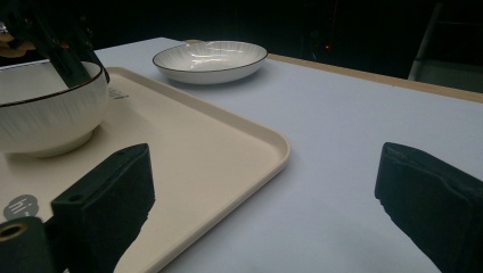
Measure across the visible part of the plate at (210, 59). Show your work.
Physical size ≈ 16.2 cm
Edge pixels: (153, 62), (262, 62)
Size in the image = 262 - 153 = 109 px
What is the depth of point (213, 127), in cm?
25.4
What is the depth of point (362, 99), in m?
0.307
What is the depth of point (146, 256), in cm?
14.0
